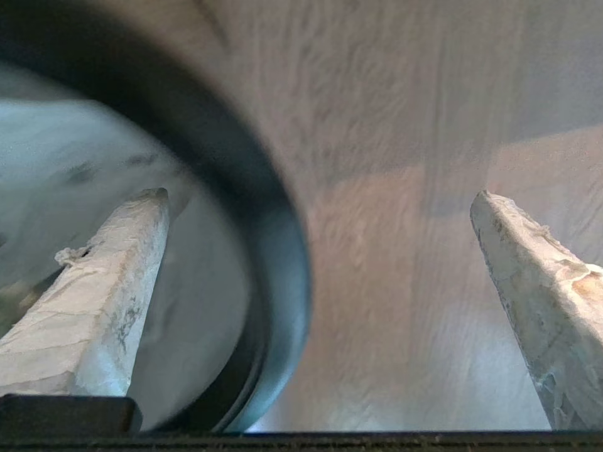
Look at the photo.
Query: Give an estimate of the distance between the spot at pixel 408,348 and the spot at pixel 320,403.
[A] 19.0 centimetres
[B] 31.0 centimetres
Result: [A] 19.0 centimetres
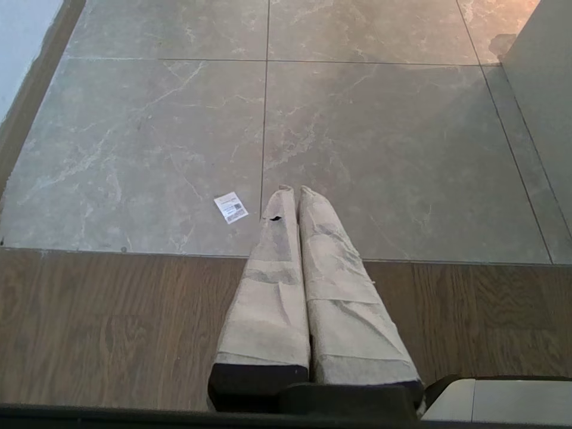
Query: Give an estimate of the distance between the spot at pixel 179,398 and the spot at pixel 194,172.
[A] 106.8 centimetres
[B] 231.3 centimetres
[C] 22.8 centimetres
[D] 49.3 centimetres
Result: [D] 49.3 centimetres
